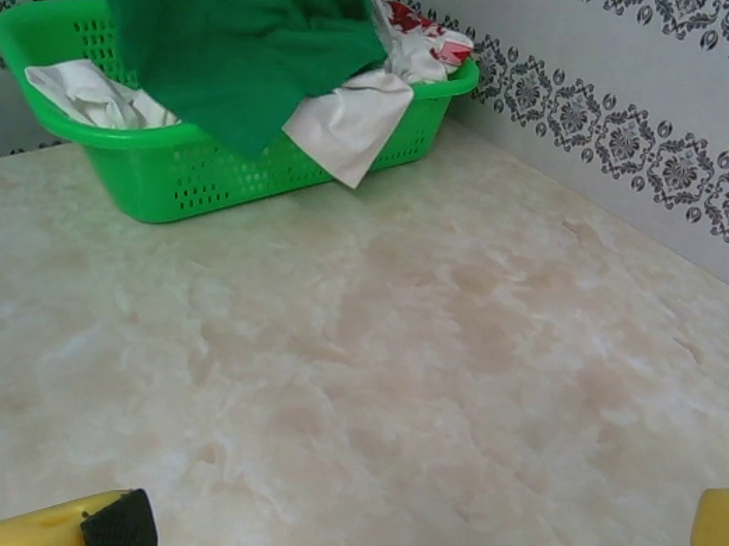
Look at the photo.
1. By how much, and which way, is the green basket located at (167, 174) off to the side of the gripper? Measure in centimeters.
left 18.3
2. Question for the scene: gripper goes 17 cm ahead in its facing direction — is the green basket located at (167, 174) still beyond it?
Yes.
